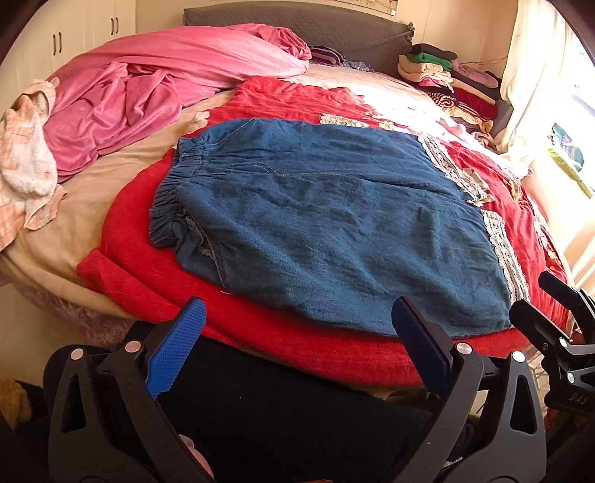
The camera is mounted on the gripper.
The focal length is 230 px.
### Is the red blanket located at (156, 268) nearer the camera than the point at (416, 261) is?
Yes.

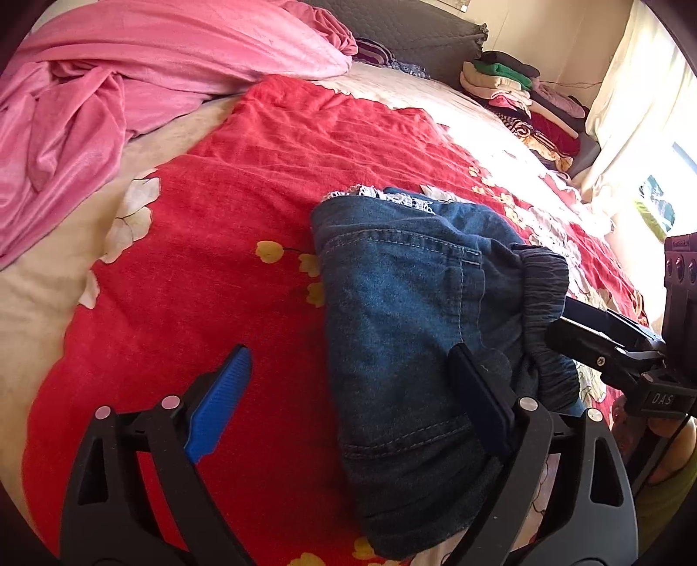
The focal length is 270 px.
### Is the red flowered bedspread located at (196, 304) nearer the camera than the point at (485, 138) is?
Yes.

